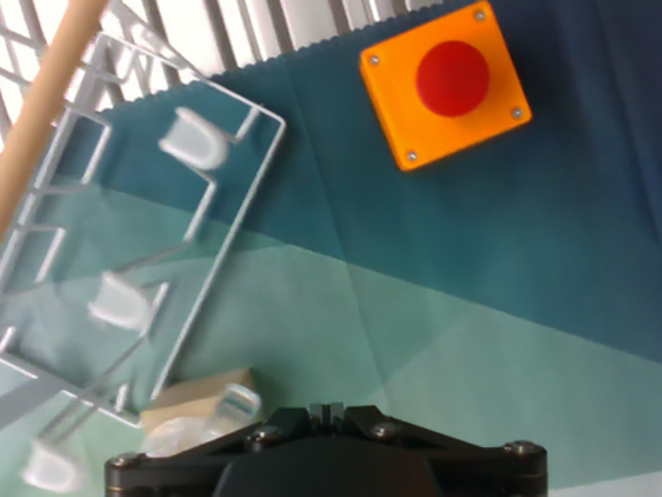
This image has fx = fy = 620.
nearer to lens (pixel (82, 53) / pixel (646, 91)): pixel (82, 53)
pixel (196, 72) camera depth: 41.3 cm
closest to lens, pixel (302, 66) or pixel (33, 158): pixel (33, 158)
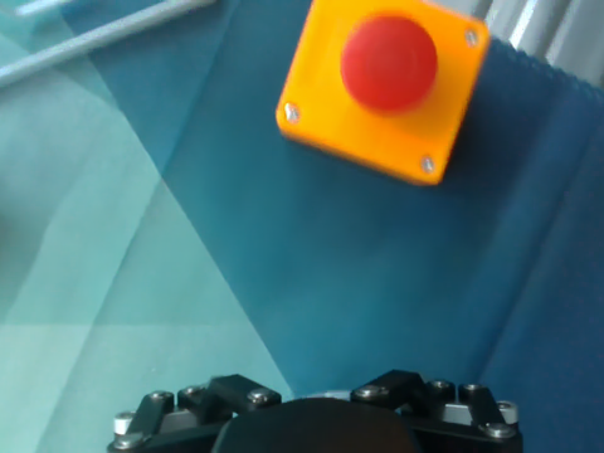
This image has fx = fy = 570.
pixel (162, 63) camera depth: 31.2 cm
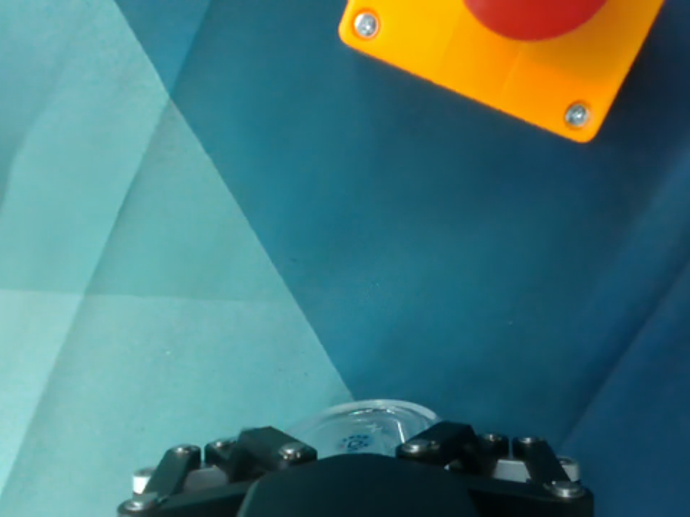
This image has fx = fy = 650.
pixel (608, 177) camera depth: 24.7 cm
